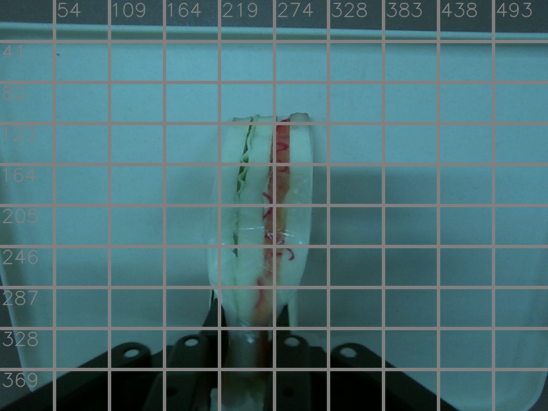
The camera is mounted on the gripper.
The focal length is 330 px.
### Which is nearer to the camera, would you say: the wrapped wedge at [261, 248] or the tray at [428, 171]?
The wrapped wedge.

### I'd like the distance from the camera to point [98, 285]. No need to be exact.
0.23 m.

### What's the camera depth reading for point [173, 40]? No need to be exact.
0.19 m.

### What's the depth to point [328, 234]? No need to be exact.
0.22 m.

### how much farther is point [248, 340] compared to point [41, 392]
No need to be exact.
0.05 m.

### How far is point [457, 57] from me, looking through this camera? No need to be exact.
0.19 m.

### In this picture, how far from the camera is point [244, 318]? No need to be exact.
0.14 m.

